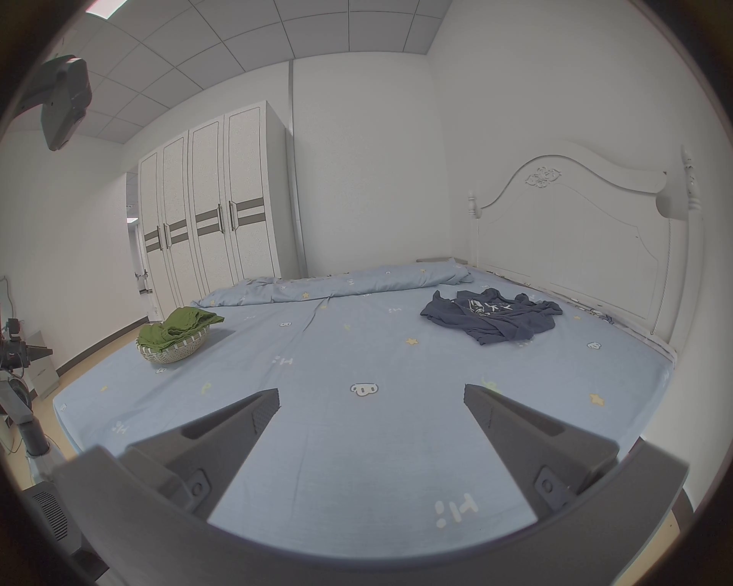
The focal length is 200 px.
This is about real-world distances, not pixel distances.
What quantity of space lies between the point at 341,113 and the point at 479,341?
2281 mm

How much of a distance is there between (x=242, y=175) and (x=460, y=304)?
5.604ft

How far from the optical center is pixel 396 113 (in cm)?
156.0

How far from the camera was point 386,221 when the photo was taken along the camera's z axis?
1.89 meters

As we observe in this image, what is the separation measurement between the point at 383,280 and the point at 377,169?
1.36 meters

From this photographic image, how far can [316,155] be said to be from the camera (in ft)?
5.49

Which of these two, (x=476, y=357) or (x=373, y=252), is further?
(x=373, y=252)

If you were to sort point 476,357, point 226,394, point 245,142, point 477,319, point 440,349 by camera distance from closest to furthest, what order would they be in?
point 226,394, point 476,357, point 440,349, point 477,319, point 245,142

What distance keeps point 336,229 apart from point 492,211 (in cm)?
137.8

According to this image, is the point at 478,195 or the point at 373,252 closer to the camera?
the point at 478,195

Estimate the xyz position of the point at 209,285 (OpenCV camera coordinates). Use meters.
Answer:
(-1.382, -0.071, 1.469)

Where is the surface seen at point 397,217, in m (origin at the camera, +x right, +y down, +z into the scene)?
(0.321, -0.761, 1.885)

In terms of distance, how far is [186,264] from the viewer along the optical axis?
140.1 centimetres

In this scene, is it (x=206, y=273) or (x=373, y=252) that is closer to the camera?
(x=206, y=273)

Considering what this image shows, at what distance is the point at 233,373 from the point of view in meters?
0.41

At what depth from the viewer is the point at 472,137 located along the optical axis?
1152mm

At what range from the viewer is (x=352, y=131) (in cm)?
161.6

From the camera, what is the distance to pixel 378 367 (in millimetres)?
420

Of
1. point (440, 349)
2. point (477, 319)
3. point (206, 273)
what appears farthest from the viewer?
point (206, 273)

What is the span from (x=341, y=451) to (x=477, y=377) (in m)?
0.29

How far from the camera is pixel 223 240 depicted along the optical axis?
137.4 centimetres

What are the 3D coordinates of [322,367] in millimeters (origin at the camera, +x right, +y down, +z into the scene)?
(-101, 170, 433)

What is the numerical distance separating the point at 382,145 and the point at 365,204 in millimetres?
634
